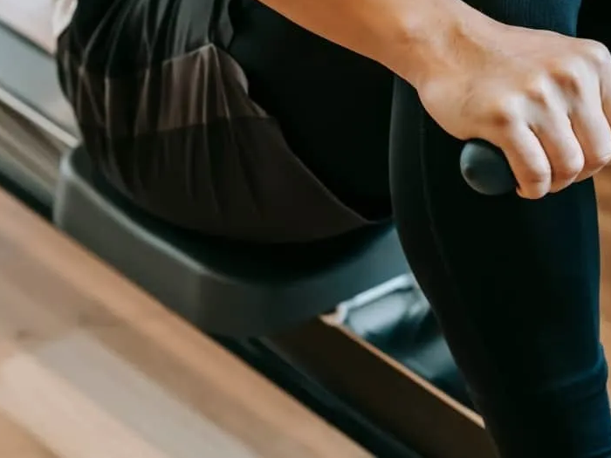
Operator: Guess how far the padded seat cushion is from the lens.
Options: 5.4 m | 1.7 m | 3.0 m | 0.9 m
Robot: 1.7 m
